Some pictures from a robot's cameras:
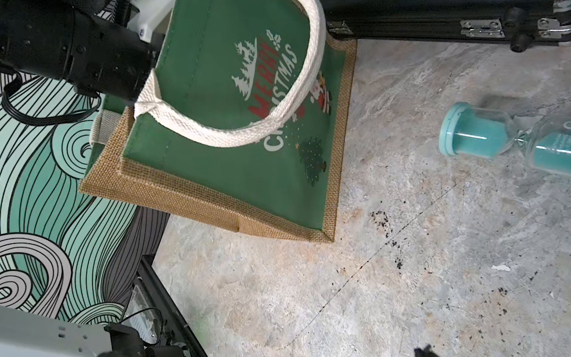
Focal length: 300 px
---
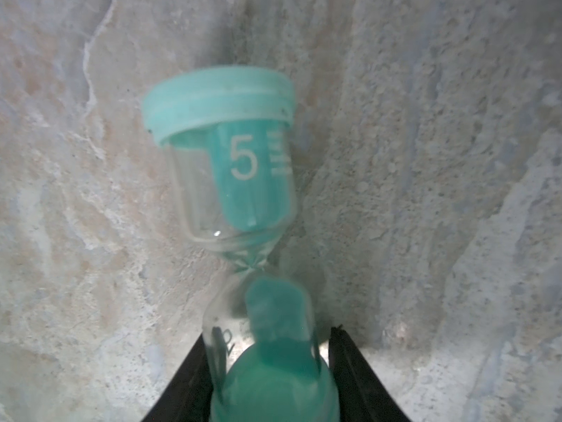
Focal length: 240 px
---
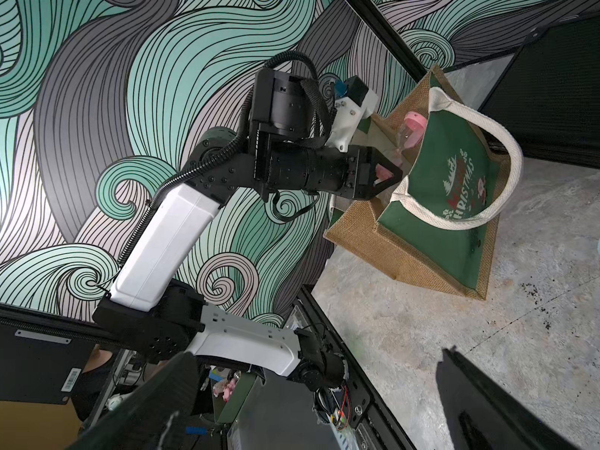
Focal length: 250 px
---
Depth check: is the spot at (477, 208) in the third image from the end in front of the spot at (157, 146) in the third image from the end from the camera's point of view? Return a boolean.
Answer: False
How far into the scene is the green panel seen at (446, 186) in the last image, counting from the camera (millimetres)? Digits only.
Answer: 344
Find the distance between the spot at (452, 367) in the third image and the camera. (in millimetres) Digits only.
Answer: 83
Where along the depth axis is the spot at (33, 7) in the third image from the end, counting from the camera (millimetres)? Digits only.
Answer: 199
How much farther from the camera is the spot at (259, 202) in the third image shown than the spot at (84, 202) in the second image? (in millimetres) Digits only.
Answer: 615
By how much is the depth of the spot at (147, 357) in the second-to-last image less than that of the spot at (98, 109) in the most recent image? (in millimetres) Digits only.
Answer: 418
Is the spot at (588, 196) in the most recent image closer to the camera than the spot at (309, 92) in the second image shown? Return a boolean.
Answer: False
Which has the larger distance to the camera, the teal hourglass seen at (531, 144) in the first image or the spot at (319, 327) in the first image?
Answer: spot at (319, 327) in the first image
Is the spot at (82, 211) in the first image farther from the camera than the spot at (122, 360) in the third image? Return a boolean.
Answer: False
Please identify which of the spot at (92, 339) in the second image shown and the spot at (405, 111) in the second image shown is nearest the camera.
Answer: spot at (405, 111) in the second image shown
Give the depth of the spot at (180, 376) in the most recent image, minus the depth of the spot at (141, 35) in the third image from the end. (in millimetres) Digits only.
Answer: -168
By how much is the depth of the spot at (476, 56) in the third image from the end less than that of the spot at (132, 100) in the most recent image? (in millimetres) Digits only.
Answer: 233
